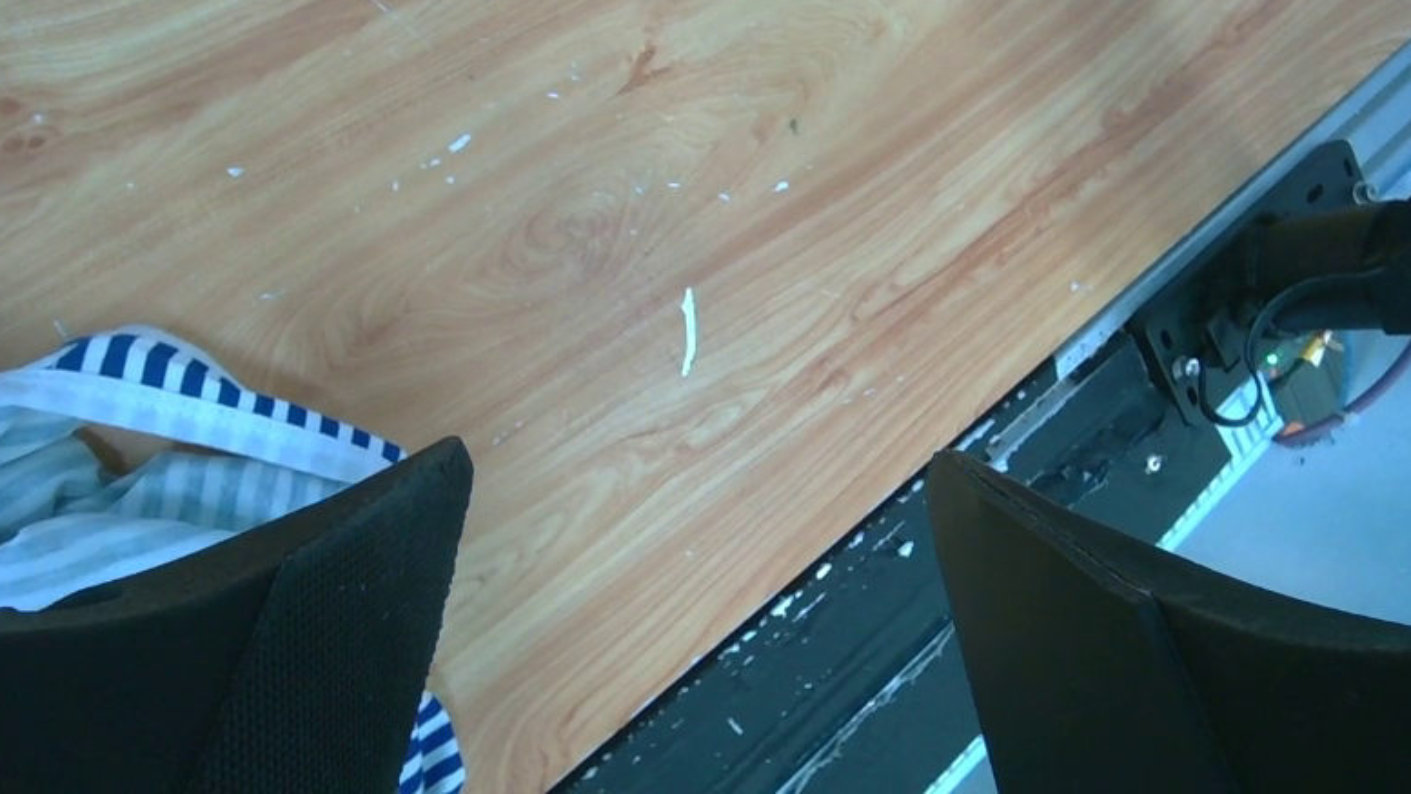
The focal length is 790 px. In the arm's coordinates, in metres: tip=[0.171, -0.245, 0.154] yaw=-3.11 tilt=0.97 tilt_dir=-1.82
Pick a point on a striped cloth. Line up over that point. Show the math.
Striped cloth: at (39, 529)
Going straight down, the gripper lands at: (549, 430)
Error right in the image ~ -0.134 m
Error up in the image ~ -0.023 m
Image right, in the arm's axes = (cos(yaw), sin(yaw)) = (cos(-3.11), sin(-3.11)) = (-1.000, -0.032)
Image up, in the arm's axes = (-sin(yaw), cos(yaw)) = (0.032, -1.000)
Move = error right * image right + error up * image up = -0.134 * (-1.000, -0.032) + (-0.023) * (0.032, -1.000) = (0.133, 0.027) m
Target = tip + move = (0.171, -0.245) + (0.133, 0.027) = (0.304, -0.218) m
Length of the move = sqrt(0.133**2 + 0.027**2) = 0.136 m
Lined up before the move (within 0.02 m)? 0.136 >= 0.02, so no
